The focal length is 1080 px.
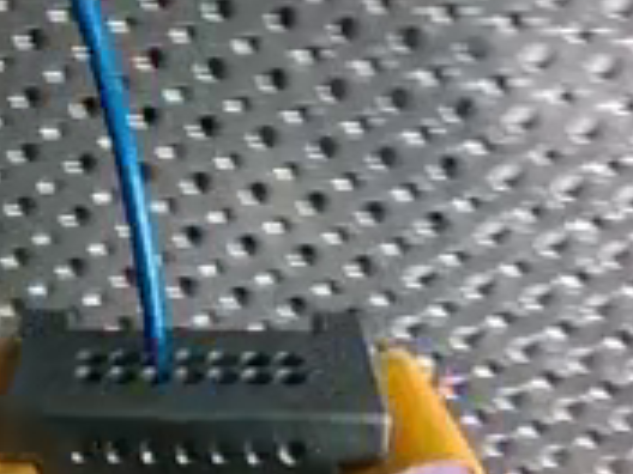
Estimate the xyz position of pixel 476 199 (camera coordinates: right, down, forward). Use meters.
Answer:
(0.053, -0.013, 0.371)

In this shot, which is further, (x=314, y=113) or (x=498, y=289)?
(x=498, y=289)

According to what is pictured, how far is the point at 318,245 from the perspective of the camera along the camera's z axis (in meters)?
0.37

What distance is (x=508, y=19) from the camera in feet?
1.14

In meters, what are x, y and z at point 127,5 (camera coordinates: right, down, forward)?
(-0.060, -0.074, 0.341)

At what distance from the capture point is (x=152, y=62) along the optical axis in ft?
1.16

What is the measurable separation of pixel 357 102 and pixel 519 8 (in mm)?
56

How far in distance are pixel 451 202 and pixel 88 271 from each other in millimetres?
128

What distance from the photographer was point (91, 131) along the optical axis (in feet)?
1.17

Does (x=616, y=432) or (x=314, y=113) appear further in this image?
(x=616, y=432)

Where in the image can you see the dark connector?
(185, 393)

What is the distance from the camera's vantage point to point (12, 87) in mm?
351

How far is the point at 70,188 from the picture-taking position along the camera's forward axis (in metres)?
0.36

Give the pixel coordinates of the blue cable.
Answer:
(106, 66)

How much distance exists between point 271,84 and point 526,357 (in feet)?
0.43

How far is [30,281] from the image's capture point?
0.38 m

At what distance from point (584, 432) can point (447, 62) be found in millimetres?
146

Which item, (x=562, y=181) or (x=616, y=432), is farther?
(x=616, y=432)

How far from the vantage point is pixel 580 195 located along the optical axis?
36.8 centimetres
